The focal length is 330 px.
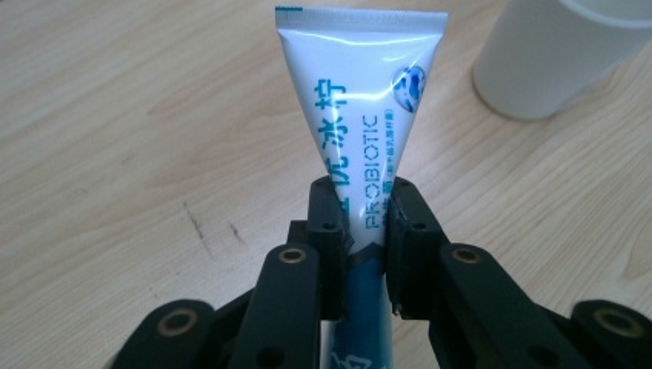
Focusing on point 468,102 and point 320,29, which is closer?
point 320,29

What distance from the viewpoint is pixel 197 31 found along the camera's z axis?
0.912 ft

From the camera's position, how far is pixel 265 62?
0.266 meters

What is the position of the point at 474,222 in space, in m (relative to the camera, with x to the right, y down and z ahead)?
(0.098, 0.025, 0.221)

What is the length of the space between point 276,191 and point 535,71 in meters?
0.178

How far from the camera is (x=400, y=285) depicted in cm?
8.2

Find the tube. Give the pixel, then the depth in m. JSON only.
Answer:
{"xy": [362, 116], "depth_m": 0.084}

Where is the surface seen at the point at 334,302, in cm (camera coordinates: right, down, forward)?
(0.2, 2.9, 8.2)

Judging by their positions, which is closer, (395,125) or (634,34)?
(395,125)

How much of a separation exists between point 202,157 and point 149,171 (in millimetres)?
39

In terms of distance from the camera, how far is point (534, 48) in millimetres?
185

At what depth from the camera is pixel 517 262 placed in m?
0.212

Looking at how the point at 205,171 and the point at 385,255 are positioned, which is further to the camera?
the point at 205,171

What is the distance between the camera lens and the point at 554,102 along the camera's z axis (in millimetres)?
215

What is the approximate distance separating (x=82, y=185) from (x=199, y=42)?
0.467 feet

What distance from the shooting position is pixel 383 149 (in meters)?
0.086

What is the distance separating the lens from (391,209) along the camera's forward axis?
3.53 inches

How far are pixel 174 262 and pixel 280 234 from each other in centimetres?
7.2
